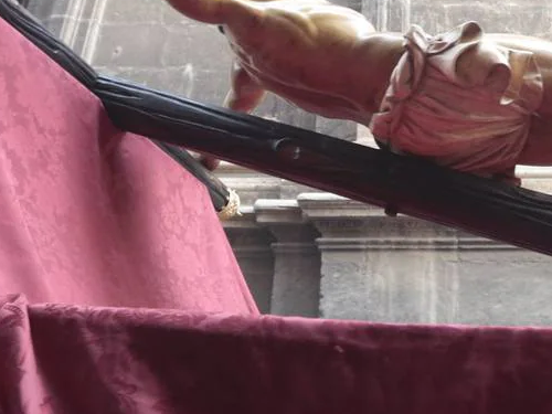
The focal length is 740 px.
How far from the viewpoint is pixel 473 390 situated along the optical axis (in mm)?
1220

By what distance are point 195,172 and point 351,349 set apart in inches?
65.9

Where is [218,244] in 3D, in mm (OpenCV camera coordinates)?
(-201, 131, 2931)

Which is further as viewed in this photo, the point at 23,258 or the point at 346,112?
the point at 346,112

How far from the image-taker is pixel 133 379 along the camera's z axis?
4.68 ft

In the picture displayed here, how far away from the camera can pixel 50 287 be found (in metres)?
1.90

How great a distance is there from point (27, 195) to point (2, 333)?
59 cm

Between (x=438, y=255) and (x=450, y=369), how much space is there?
227 centimetres

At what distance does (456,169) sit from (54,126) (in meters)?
1.13

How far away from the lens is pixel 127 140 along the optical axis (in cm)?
248

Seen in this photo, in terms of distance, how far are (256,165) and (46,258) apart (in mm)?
569

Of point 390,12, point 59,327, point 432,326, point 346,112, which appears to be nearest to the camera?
point 432,326

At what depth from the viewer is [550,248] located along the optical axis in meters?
1.83

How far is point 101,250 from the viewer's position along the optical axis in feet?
7.35

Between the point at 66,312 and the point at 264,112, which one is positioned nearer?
the point at 66,312

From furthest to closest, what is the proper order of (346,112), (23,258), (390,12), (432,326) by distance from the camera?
(390,12) > (346,112) > (23,258) > (432,326)

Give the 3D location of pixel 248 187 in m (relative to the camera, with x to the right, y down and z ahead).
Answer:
(-0.13, -0.12, 4.15)

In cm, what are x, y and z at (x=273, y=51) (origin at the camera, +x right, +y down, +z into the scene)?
(0, -45, 213)

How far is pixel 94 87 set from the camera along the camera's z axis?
7.89ft

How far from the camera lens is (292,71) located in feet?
6.98

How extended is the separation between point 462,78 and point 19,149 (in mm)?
1162

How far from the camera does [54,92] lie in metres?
2.25
